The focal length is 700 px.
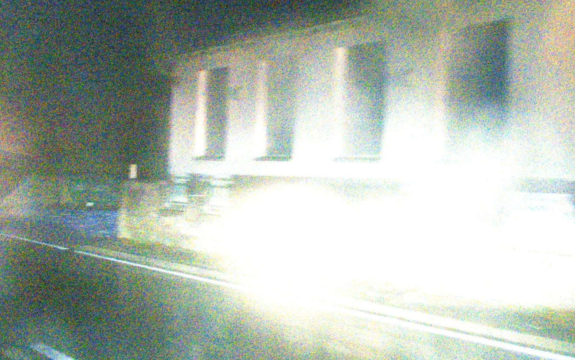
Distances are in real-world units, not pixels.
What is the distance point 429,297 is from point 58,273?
1017 inches

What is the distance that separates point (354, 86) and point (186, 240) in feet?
14.2

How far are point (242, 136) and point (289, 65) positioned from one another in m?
1.80

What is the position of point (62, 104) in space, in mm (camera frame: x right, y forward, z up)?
(-11057, 35234, 3560)

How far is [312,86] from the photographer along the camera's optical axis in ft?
40.7

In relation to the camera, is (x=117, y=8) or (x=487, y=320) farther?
(x=117, y=8)

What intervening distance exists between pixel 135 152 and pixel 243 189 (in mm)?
20040

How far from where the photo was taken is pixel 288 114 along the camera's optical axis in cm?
1324

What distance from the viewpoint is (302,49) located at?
12661 millimetres

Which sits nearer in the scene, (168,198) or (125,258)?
(125,258)

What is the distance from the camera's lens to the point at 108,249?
14.3 meters

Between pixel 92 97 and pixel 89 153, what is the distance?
17.0 feet

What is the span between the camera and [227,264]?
36.6 ft

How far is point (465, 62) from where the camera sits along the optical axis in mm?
9957

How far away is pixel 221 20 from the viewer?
34.4 meters

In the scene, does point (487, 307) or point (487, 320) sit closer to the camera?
point (487, 320)

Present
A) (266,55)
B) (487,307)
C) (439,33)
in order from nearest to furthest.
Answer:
(487,307), (439,33), (266,55)

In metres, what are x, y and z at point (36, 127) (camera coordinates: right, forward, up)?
(-11.82, 33.89, 2.35)

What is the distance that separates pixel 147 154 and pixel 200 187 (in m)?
17.4

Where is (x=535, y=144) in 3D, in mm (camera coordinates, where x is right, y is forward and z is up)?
(3184, 8716, 425)

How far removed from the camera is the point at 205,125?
51.2 ft

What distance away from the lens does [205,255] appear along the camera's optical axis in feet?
40.9

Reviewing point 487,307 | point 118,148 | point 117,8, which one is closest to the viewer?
point 487,307
